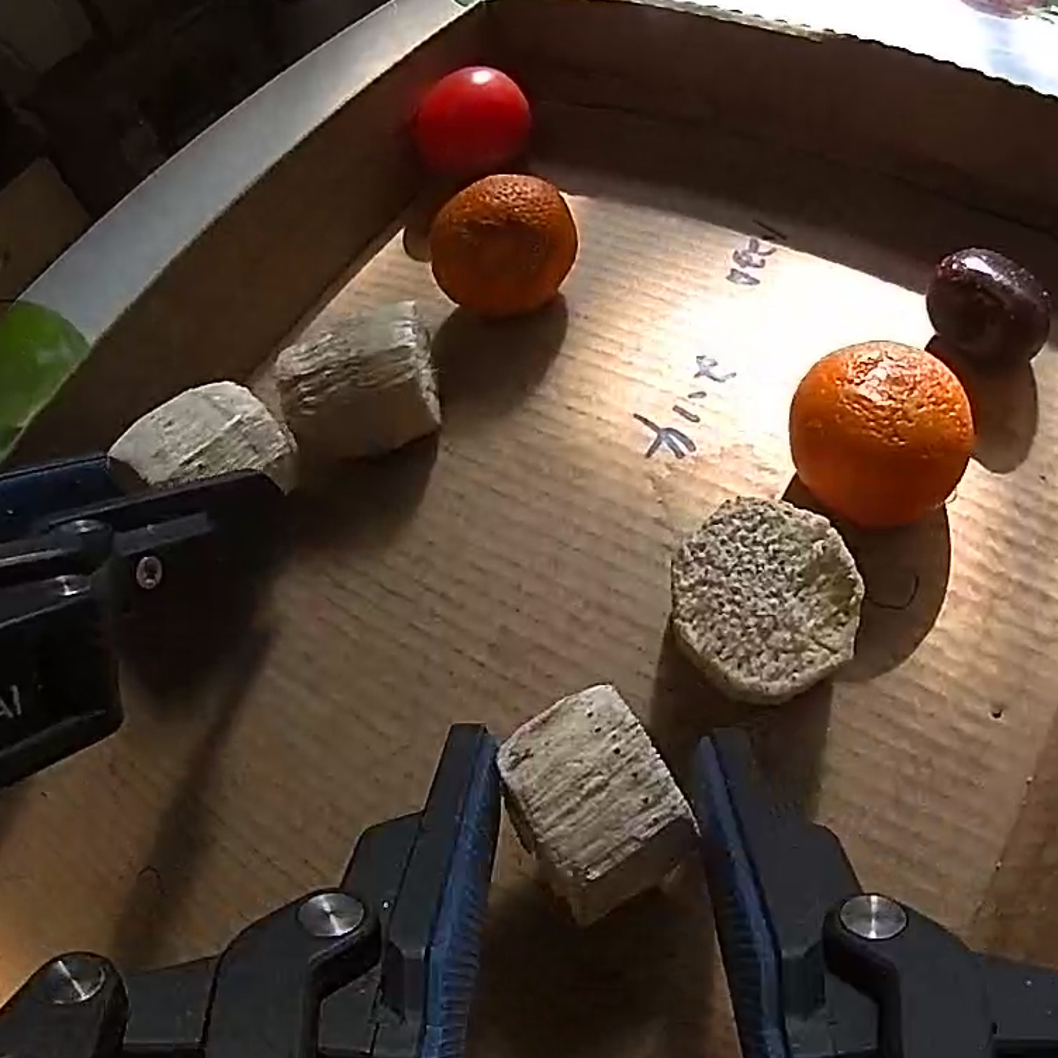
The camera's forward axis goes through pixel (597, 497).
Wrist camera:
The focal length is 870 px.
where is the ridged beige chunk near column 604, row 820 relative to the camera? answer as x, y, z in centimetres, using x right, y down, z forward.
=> (0.2, 3.7, 10.5)
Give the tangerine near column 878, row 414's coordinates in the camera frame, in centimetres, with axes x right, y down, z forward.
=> (4.8, -1.8, 13.5)
